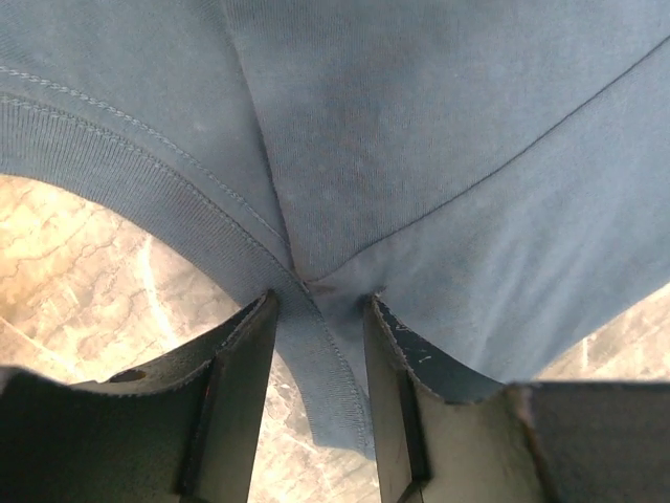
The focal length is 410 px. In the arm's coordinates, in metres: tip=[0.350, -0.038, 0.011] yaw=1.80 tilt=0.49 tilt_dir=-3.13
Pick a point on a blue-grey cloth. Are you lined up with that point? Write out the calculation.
Blue-grey cloth: pixel (456, 159)
Going straight down, the gripper lands at: (317, 302)
Offset right in the picture: about 0.047 m
Offset up in the picture: about 0.051 m
Picture right, in the arm's axes = (cos(yaw), sin(yaw)) = (cos(1.80), sin(1.80)) = (-0.227, 0.974)
Picture up, in the arm's axes = (-sin(yaw), cos(yaw)) = (-0.974, -0.227)
Move = offset right * picture right + offset up * picture up = 0.047 * (-0.227, 0.974) + 0.051 * (-0.974, -0.227) = (-0.060, 0.034) m
Goal = tip + move = (0.350, -0.038) + (-0.060, 0.034) = (0.290, -0.004) m
Distance to move = sqrt((-0.060)^2 + 0.034^2) = 0.069 m
Lined up (within 0.02 m)? 0.069 >= 0.02, so no
